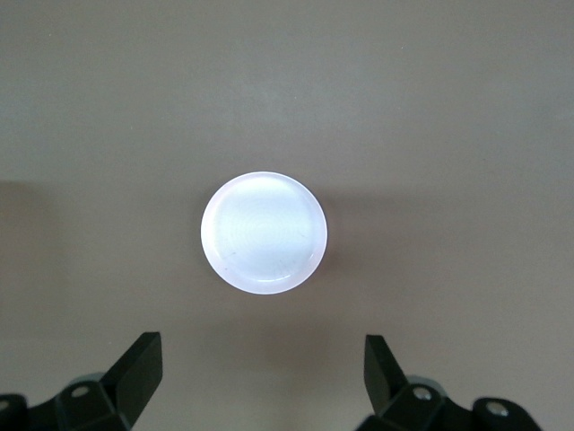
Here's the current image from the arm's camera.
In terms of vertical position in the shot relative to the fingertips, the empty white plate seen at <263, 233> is further up.
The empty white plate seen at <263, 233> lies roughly 367 millimetres from the fingertips.
